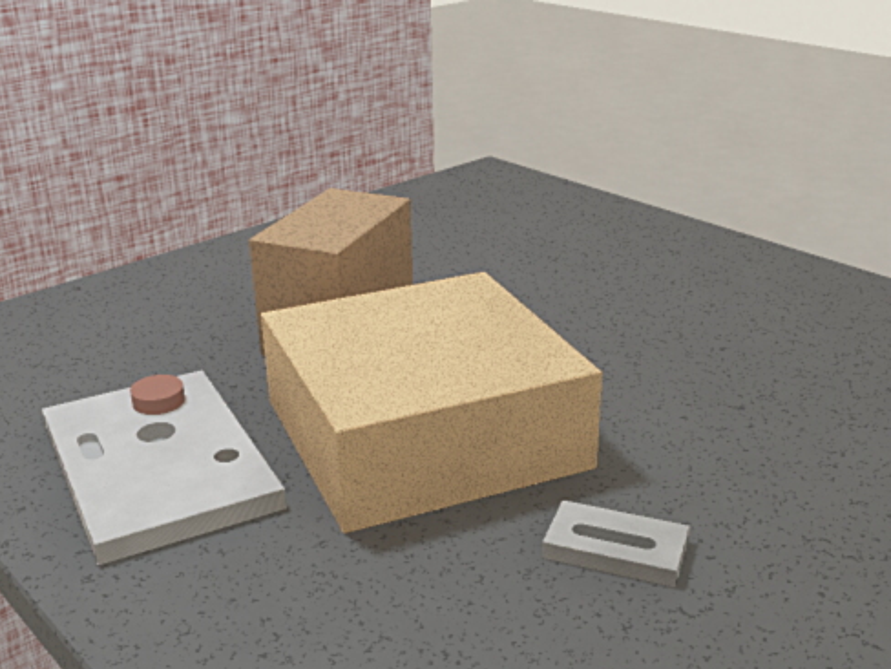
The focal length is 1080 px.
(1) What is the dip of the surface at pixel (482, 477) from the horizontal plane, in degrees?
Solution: Roughly 90°
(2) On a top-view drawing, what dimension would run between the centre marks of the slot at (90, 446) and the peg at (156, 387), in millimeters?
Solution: Roughly 62 millimeters
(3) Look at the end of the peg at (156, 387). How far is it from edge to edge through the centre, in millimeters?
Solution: Roughly 34 millimeters
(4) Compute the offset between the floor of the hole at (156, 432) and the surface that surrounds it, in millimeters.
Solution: Roughly 12 millimeters
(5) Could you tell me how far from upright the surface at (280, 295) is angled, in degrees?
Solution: Roughly 0°
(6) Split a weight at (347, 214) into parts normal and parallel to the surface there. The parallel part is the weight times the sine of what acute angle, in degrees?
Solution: Roughly 0°
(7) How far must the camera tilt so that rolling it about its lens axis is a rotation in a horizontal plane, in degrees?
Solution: Roughly 63°
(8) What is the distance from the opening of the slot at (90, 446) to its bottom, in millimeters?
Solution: Roughly 6 millimeters
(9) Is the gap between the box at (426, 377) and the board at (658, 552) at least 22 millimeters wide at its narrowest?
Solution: Yes
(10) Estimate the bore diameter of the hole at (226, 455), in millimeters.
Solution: Roughly 16 millimeters
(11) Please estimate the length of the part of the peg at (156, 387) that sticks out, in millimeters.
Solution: Roughly 11 millimeters
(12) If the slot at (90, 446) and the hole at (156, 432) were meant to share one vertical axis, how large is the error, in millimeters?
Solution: Roughly 41 millimeters
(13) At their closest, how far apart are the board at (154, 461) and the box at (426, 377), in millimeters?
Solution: Roughly 23 millimeters
